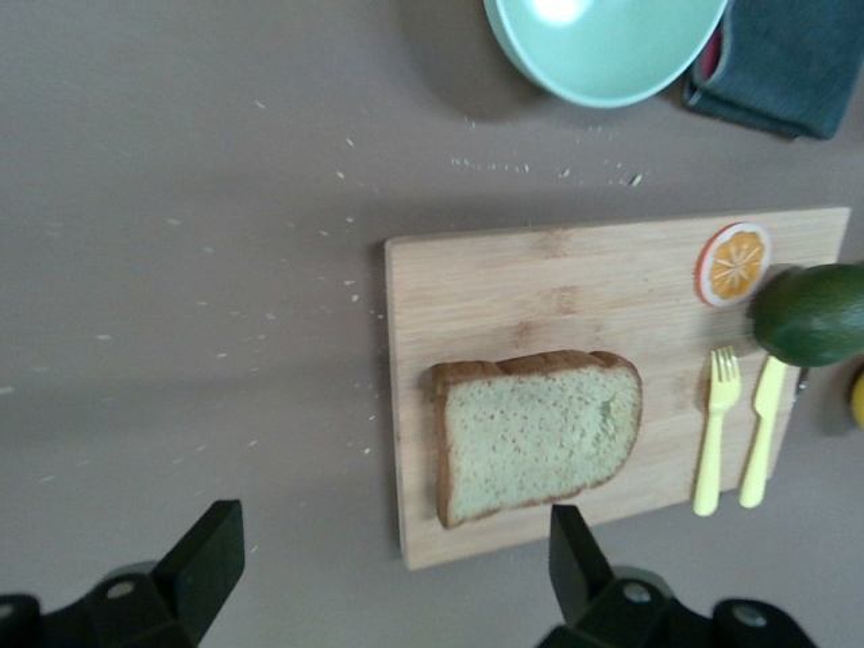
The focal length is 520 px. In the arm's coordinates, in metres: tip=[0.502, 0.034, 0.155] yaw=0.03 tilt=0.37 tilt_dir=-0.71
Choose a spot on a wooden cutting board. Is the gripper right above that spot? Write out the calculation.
Wooden cutting board: pixel (483, 296)
Going straight down, the gripper lands at: (339, 338)
Gap right in the image: about 0.084 m
Gap up in the image: about 0.021 m
Image right, in the arm's axes = (cos(yaw), sin(yaw)) = (cos(0.03), sin(0.03)) = (1.000, 0.030)
Image up, in the arm's axes = (-sin(yaw), cos(yaw)) = (-0.030, 1.000)
Move = gap right * image right + gap up * image up = 0.084 * (1.000, 0.030) + 0.021 * (-0.030, 1.000) = (0.083, 0.024) m
New position = tip + move = (0.502, 0.034) + (0.083, 0.024) = (0.585, 0.058) m
Distance to move = sqrt(0.083^2 + 0.024^2) = 0.086 m
Lined up (within 0.02 m)? 0.086 >= 0.02, so no
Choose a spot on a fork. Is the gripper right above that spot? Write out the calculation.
Fork: pixel (724, 394)
Going straight down, the gripper lands at: (339, 338)
Gap right in the image: about 0.270 m
Gap up in the image: about -0.070 m
Image right, in the arm's axes = (cos(yaw), sin(yaw)) = (cos(0.03), sin(0.03)) = (1.000, 0.030)
Image up, in the arm's axes = (-sin(yaw), cos(yaw)) = (-0.030, 1.000)
Move = gap right * image right + gap up * image up = 0.270 * (1.000, 0.030) + (-0.070) * (-0.030, 1.000) = (0.272, -0.062) m
New position = tip + move = (0.502, 0.034) + (0.272, -0.062) = (0.774, -0.028) m
Distance to move = sqrt(0.272^2 + (-0.062)^2) = 0.279 m
Lined up (within 0.02 m)? 0.279 >= 0.02, so no
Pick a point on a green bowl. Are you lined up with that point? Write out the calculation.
Green bowl: pixel (598, 53)
Going straight down, the gripper lands at: (339, 338)
Gap right in the image: about 0.138 m
Gap up in the image: about 0.149 m
Image right, in the arm's axes = (cos(yaw), sin(yaw)) = (cos(0.03), sin(0.03)) = (1.000, 0.030)
Image up, in the arm's axes = (-sin(yaw), cos(yaw)) = (-0.030, 1.000)
Move = gap right * image right + gap up * image up = 0.138 * (1.000, 0.030) + 0.149 * (-0.030, 1.000) = (0.134, 0.153) m
New position = tip + move = (0.502, 0.034) + (0.134, 0.153) = (0.636, 0.187) m
Distance to move = sqrt(0.134^2 + 0.153^2) = 0.203 m
Lined up (within 0.02 m)? 0.203 >= 0.02, so no
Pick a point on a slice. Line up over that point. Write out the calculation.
Slice: pixel (537, 428)
Going straight down, the gripper lands at: (339, 338)
Gap right in the image: about 0.117 m
Gap up in the image: about -0.066 m
Image right, in the arm's axes = (cos(yaw), sin(yaw)) = (cos(0.03), sin(0.03)) = (1.000, 0.030)
Image up, in the arm's axes = (-sin(yaw), cos(yaw)) = (-0.030, 1.000)
Move = gap right * image right + gap up * image up = 0.117 * (1.000, 0.030) + (-0.066) * (-0.030, 1.000) = (0.119, -0.062) m
New position = tip + move = (0.502, 0.034) + (0.119, -0.062) = (0.621, -0.028) m
Distance to move = sqrt(0.119^2 + (-0.062)^2) = 0.134 m
Already lined up (within 0.02 m)? 0.134 >= 0.02, so no
